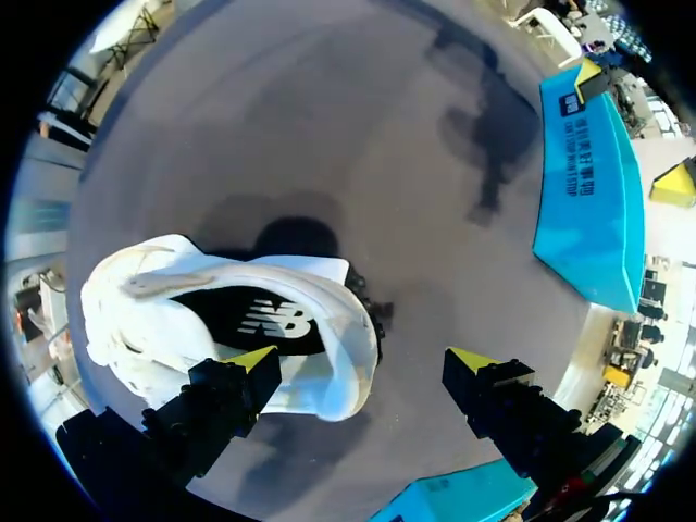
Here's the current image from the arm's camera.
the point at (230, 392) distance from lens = 2.4 inches
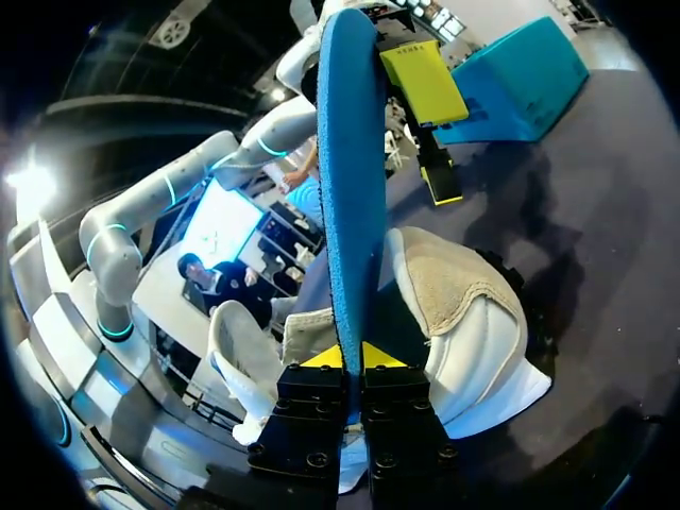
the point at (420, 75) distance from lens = 2.5 inches
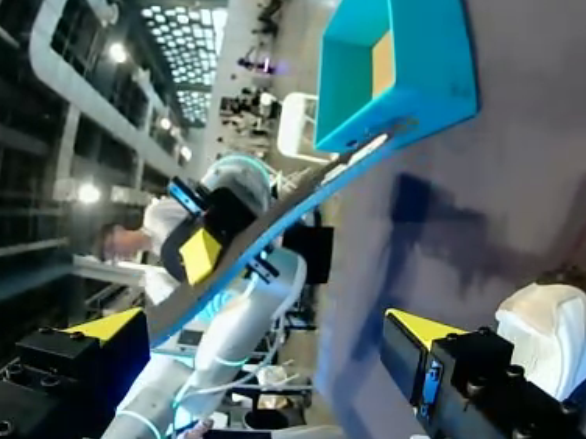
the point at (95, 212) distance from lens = 257.0 inches
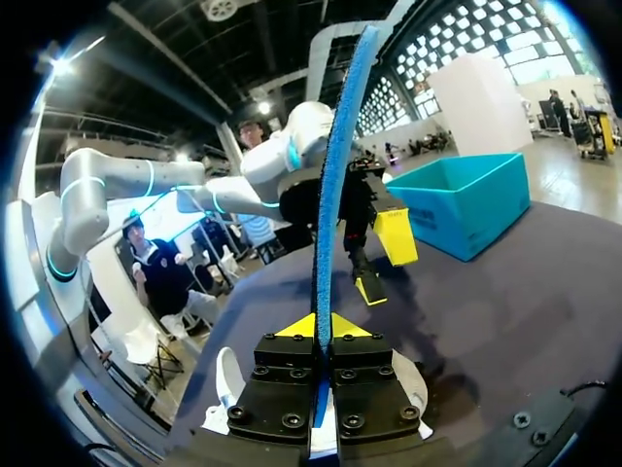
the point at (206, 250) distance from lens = 137.6 inches
